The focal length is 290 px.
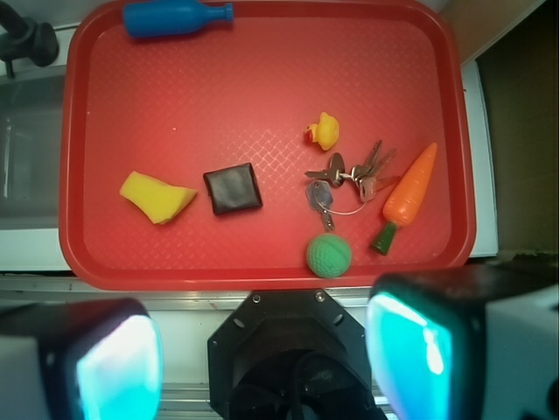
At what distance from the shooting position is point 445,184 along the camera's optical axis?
30.9 cm

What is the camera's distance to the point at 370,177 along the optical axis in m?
0.300

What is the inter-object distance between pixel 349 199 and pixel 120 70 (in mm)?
290

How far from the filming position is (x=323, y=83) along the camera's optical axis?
0.314 m

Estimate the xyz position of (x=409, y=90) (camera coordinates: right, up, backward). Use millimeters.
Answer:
(162, 139, -315)

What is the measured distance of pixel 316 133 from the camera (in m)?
0.299

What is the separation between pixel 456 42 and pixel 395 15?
78mm

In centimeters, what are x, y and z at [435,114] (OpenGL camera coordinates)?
(19.0, 11.2, -31.4)

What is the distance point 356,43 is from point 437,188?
7.35 inches

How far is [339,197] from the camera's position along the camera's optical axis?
0.303 m

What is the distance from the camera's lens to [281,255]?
0.299m

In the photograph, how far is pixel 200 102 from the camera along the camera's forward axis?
31.0 cm

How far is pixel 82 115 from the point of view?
0.302 metres

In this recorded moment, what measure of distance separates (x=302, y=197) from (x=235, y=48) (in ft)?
0.597

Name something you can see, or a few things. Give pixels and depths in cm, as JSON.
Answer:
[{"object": "green knitted ball", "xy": [329, 255], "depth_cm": 27.3}, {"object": "toy carrot", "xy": [407, 188], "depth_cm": 29.1}, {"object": "red tray", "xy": [262, 79], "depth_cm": 31.3}, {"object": "glossy black block", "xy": [232, 188], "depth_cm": 28.9}, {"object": "rubber duck", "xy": [325, 131], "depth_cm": 29.3}, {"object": "blue bottle", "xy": [175, 18], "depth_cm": 29.2}]
